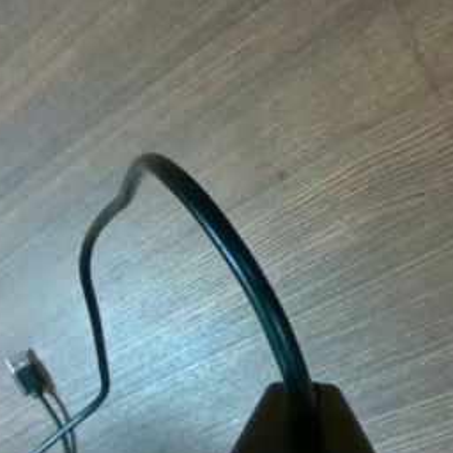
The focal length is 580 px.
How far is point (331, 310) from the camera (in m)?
0.311
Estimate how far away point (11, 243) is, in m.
0.407
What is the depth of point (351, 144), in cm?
31.4
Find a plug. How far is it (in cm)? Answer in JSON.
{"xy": [25, 372], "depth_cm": 39.1}
